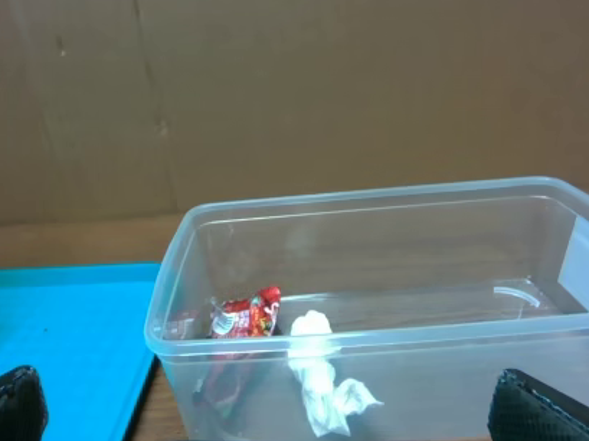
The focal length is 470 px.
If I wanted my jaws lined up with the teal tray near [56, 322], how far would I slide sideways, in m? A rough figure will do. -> 0.20 m left
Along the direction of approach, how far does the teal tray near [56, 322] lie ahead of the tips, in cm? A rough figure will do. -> roughly 29 cm
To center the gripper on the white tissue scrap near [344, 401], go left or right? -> right
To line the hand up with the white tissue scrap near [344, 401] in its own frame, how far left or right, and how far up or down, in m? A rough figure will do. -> 0.05 m right, 0.14 m down
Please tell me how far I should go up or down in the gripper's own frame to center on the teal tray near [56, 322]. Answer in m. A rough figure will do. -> 0.20 m down
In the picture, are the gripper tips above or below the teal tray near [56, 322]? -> below
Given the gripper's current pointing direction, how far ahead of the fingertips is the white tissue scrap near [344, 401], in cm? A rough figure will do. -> roughly 14 cm
